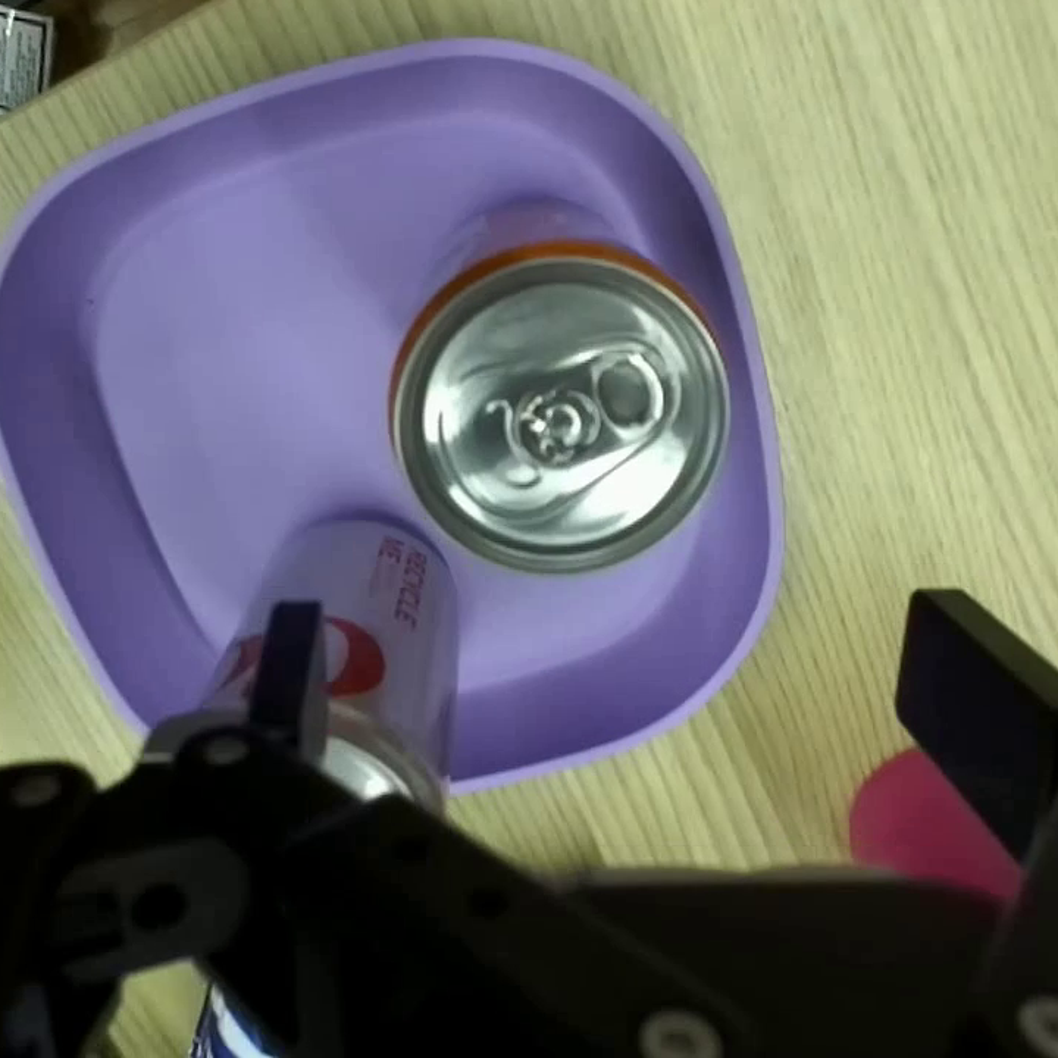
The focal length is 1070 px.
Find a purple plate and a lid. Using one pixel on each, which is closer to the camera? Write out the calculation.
Purple plate: pixel (216, 259), depth ≈ 27.3 cm
Lid: pixel (562, 387), depth ≈ 17.2 cm
Compare the depths: 17.2 < 27.3
Answer: lid
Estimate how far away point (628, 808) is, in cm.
32.7
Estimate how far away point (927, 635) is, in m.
0.153
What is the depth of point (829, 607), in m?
0.298
